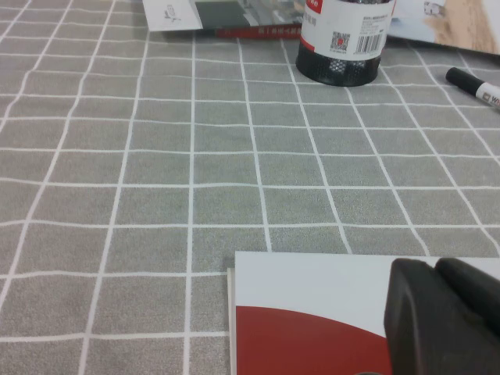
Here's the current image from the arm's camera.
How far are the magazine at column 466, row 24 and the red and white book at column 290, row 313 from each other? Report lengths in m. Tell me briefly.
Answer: About 0.470 meters.
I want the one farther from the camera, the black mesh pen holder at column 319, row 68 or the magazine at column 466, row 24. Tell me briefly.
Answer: Farther: the magazine
